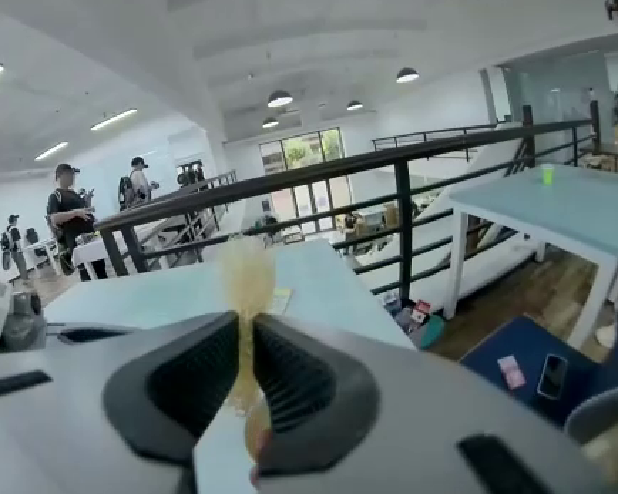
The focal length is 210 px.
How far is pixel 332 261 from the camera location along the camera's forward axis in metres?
0.664

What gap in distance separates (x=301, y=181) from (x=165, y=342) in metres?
0.894

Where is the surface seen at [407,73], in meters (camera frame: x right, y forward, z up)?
(2.372, 3.762, 3.544)

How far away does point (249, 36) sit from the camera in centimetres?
268.7

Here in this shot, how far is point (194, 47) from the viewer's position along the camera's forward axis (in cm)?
243.0

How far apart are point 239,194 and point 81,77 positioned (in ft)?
14.256

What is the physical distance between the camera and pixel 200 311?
508 millimetres

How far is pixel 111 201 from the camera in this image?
12.094 feet

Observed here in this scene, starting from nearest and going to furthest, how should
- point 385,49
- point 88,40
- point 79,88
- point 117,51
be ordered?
point 88,40
point 117,51
point 79,88
point 385,49

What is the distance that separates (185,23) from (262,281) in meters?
4.073

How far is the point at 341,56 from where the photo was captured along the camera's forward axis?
14.054ft

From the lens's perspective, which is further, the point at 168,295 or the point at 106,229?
the point at 106,229

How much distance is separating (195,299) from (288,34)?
4.850m

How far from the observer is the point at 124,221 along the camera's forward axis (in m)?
0.757

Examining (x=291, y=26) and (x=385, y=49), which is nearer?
(x=291, y=26)

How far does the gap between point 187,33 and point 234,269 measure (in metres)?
4.235

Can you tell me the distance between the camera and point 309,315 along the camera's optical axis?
0.467 metres

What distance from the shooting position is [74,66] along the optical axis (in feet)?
4.218

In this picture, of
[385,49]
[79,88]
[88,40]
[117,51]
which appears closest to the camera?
[88,40]

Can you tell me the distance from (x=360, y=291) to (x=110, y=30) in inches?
79.19

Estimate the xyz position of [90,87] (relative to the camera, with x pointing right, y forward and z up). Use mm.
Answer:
(-3872, 1929, 2890)

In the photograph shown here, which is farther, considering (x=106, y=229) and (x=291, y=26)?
(x=291, y=26)

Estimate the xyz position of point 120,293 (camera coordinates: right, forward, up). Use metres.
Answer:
(-0.655, 0.586, -0.200)
